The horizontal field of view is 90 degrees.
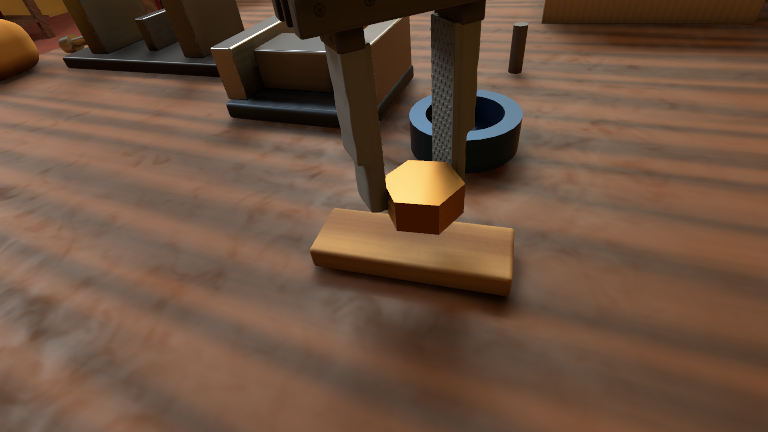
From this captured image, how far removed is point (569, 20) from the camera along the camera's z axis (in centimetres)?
65.4

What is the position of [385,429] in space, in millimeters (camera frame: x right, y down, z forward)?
(1, 109, 197)

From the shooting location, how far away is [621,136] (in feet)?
1.251

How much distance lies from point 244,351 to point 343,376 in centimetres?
6.6

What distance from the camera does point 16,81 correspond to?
0.696 meters

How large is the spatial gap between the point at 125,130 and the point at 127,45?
344 millimetres

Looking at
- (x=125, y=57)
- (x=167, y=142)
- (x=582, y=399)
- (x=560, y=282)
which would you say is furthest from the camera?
(x=125, y=57)

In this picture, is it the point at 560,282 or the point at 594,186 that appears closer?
the point at 560,282

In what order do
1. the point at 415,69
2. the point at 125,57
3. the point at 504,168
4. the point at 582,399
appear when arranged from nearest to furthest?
1. the point at 582,399
2. the point at 504,168
3. the point at 415,69
4. the point at 125,57

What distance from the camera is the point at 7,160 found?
1.519 ft

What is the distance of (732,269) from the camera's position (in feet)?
0.824

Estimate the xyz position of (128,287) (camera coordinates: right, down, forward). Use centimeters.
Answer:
(-19.1, 5.3, 28.8)

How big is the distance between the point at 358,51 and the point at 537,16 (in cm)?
67.6

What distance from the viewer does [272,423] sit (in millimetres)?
204

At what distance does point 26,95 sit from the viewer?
24.96 inches

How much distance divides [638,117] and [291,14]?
398mm

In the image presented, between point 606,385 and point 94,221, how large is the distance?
16.56 inches

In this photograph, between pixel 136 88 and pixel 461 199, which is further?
pixel 136 88

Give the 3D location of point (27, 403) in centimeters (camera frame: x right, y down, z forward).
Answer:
(-20.8, 11.0, 22.5)

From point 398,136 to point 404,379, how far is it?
0.272 metres

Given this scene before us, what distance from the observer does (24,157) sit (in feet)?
1.526

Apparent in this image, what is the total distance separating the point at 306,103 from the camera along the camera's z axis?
1.495ft

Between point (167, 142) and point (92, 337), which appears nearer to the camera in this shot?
point (92, 337)
